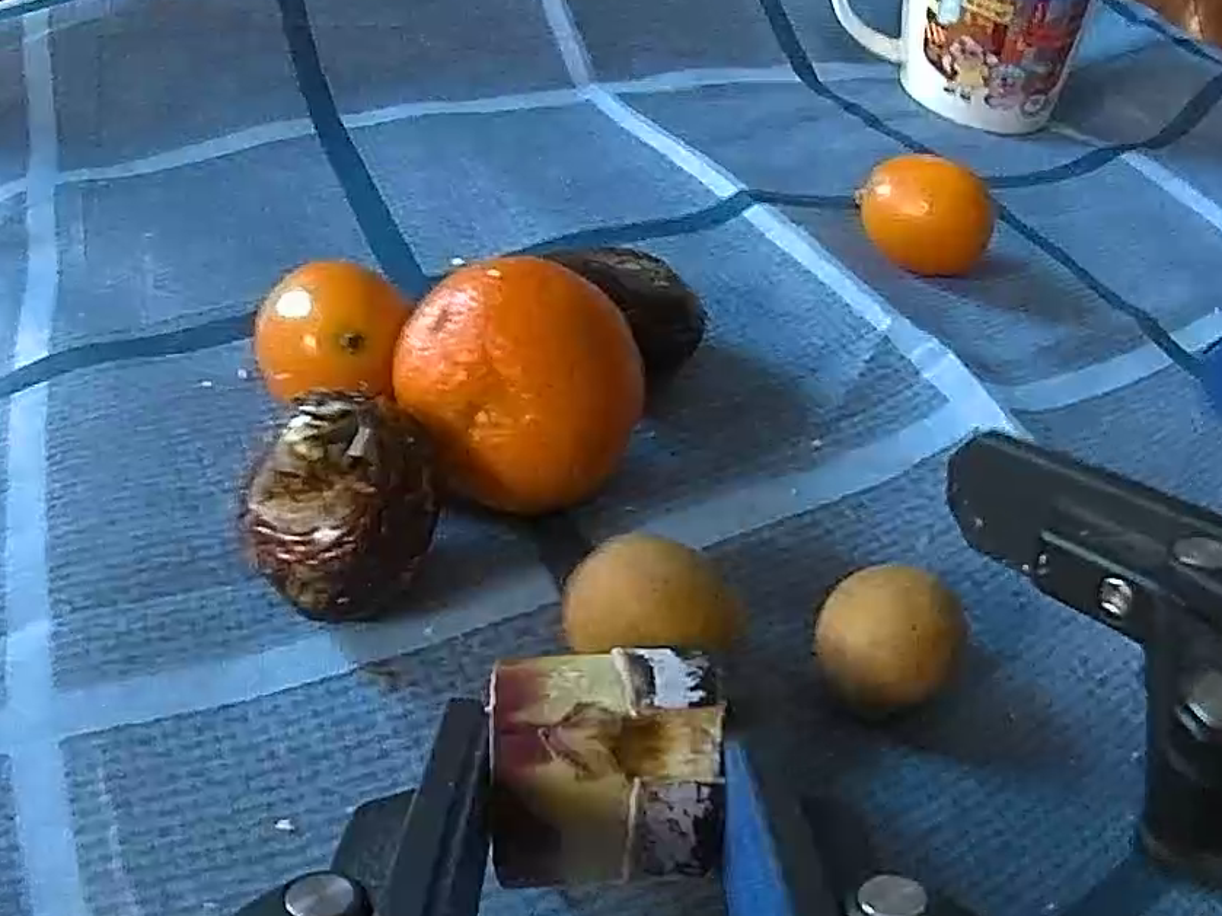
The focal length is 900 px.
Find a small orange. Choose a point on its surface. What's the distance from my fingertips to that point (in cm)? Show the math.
Where the fingertips would meet: at (592, 729), depth ≈ 13.1 cm
Small orange: at (516, 363), depth ≈ 15.3 cm
Forward = object depth - fingertip depth = 15.3 - 13.1 = 2.2 cm
Right of the fingertips ≈ -1.3 cm
Down from the fingertips ≈ -5.8 cm
Distance = sqrt(forward^2 + right^2 + down^2) = sqrt(2.2^2 + (-1.3)^2 + (-5.8)^2) = 6.3 cm
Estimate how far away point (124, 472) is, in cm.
17.4
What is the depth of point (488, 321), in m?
0.15
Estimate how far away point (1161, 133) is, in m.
0.33
